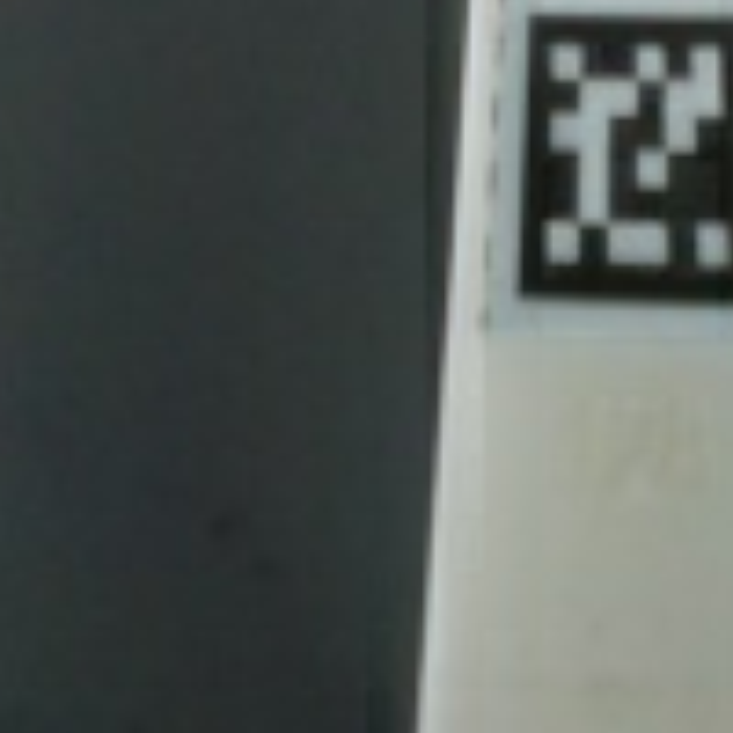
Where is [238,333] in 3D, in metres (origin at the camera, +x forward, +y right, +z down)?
(0.298, -0.031, -0.005)

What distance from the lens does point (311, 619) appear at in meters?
0.340

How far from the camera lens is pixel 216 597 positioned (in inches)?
13.43

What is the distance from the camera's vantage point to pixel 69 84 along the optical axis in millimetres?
275

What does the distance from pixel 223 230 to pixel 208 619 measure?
0.085 metres

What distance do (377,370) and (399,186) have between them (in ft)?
0.114

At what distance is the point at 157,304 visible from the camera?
0.298m

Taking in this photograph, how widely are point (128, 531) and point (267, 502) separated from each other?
41mm

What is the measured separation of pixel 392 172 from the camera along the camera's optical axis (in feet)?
0.889

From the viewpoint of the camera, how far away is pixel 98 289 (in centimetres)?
29.9

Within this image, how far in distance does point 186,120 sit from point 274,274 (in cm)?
3.0

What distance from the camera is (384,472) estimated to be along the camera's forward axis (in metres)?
0.311

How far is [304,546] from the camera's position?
0.327 m

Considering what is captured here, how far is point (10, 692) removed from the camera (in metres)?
0.371

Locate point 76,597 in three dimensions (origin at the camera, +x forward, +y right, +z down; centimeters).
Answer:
(34.8, -8.1, 3.7)

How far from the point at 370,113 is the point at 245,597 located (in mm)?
107

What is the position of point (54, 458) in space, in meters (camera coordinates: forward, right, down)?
(0.326, -0.081, 0.014)

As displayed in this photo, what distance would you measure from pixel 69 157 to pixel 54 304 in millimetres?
28
